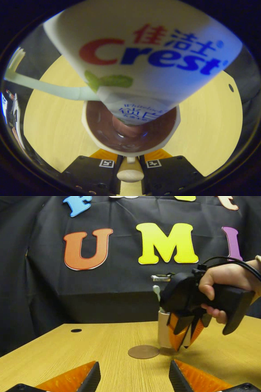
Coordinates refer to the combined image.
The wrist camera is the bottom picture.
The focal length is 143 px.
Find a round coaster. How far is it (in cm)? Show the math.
Pixel: (143, 352)
Opposite edges: (127, 351), (159, 351)
Apparent size = 159 - 127 = 32 px
Physical size: about 8.9 cm
Distance = focal length * physical size / apparent size = 143 * 8.9 / 32 = 39.8 cm
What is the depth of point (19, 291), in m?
0.56
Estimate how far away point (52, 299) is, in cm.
69.5
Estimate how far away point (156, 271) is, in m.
0.73
